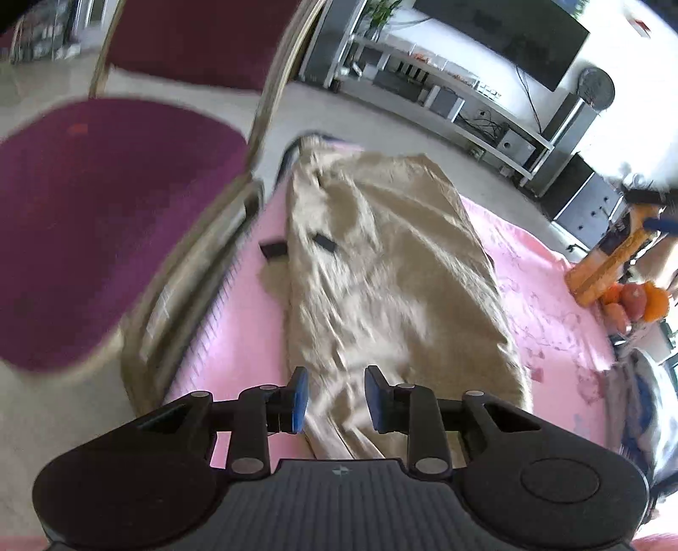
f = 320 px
camera distance: the surface at 526,201 less than the surface at 141,301?
No.
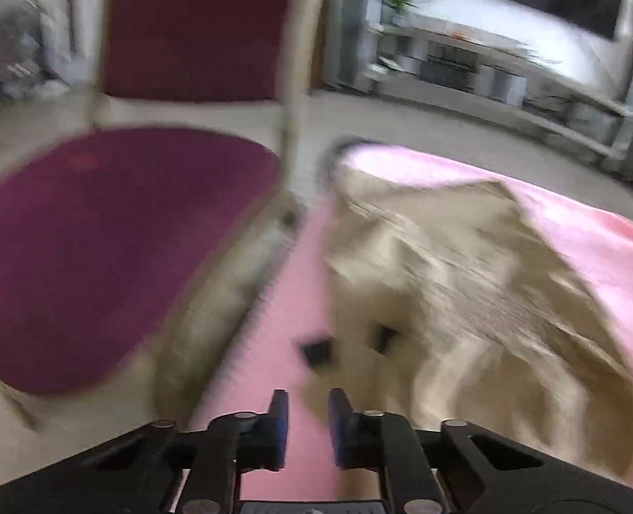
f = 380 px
camera distance: the surface at 309,365 less than the surface at 75,127?
Yes.
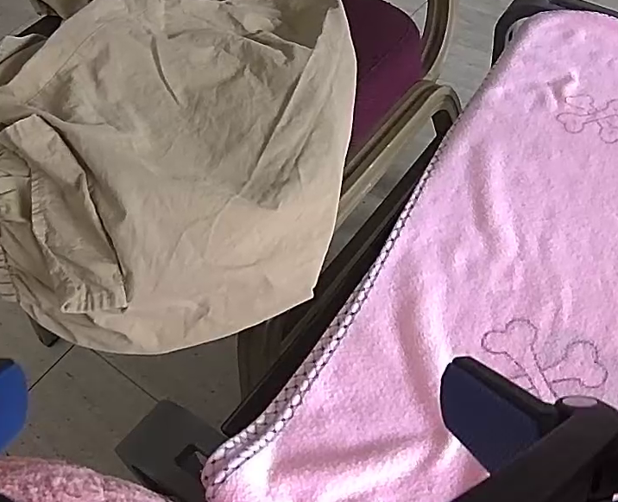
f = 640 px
camera distance: the surface at 413,369 less than the surface at 513,153?
Yes.
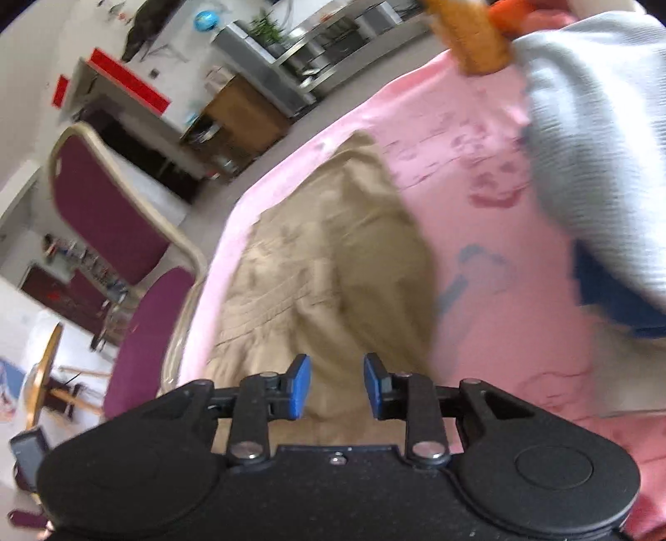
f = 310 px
camera distance: the surface at 286,284 less than the surface at 421,395?
No.
